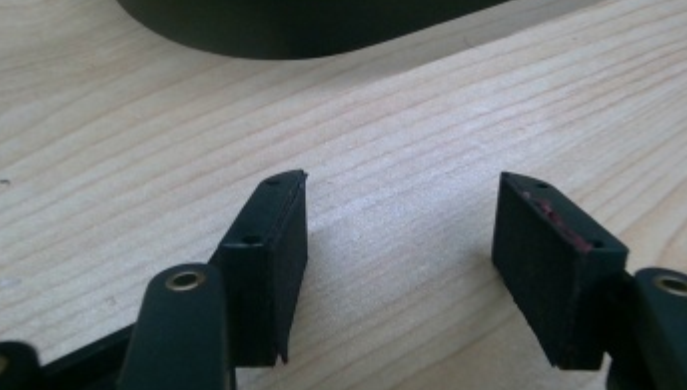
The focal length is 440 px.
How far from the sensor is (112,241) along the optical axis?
112mm

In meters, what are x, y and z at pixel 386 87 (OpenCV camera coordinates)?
(0.014, -0.034, 0.135)

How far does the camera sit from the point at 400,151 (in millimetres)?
124

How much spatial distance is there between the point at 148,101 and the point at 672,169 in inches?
6.15

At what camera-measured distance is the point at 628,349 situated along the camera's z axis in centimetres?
6.4

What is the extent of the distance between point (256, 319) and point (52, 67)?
0.121m

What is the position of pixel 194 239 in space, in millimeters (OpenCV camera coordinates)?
(-38, 11, 112)

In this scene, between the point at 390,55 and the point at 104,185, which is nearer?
the point at 104,185

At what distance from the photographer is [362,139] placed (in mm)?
126

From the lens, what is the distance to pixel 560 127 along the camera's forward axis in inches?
5.02

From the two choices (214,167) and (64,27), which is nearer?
(214,167)

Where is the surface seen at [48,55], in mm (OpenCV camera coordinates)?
(-96, -46, 143)

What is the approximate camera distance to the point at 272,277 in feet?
0.233

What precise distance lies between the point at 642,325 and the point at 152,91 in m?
0.136

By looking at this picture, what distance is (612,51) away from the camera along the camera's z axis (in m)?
0.143

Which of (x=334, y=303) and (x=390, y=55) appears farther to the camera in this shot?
(x=390, y=55)

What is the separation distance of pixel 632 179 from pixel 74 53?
0.177 m

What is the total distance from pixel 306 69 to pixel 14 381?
0.359 feet

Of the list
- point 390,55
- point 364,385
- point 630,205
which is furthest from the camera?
point 390,55

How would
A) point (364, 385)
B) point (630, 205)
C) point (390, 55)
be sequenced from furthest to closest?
point (390, 55), point (630, 205), point (364, 385)

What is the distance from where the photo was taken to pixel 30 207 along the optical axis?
11.7 cm

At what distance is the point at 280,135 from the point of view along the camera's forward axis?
12.7cm

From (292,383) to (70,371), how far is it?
4.6 centimetres
